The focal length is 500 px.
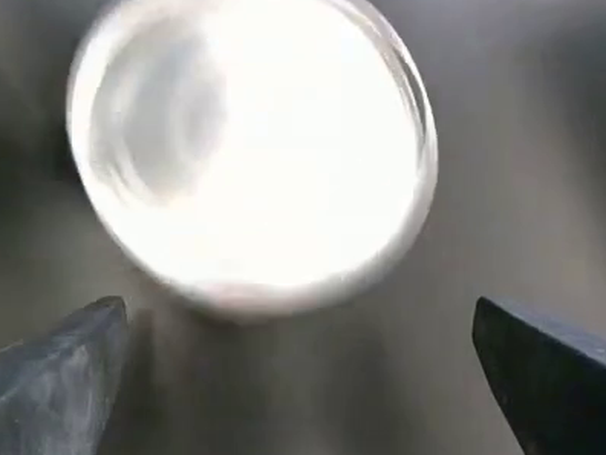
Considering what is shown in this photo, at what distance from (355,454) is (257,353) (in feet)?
0.123

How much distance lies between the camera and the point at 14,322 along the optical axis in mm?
123

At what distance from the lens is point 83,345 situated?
8.1 centimetres

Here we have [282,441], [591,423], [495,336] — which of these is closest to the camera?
[591,423]

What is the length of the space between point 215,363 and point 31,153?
0.258 ft

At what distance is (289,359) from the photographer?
135 millimetres

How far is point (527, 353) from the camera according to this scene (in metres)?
0.091

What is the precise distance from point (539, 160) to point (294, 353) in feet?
0.343

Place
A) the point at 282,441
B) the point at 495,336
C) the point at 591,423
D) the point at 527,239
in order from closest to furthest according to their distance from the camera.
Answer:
the point at 591,423
the point at 495,336
the point at 282,441
the point at 527,239

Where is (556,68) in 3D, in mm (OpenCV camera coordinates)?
(89, -56, 184)

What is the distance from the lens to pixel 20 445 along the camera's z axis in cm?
6.4

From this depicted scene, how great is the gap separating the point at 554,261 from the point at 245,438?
10.9 centimetres

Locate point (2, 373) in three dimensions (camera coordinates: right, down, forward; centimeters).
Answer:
(-4.3, 2.1, 6.7)

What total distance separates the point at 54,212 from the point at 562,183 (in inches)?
6.25

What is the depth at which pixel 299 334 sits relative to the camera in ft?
0.451

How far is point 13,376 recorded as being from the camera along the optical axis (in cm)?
6.7

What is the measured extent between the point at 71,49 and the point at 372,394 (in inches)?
5.29

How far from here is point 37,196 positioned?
0.438ft

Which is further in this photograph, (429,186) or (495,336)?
(429,186)

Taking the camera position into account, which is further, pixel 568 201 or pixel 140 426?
pixel 568 201

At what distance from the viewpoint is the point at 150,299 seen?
0.132 metres

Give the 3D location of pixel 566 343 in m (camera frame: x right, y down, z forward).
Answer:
(0.043, 0.019, 0.083)

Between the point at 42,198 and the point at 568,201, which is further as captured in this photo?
the point at 568,201
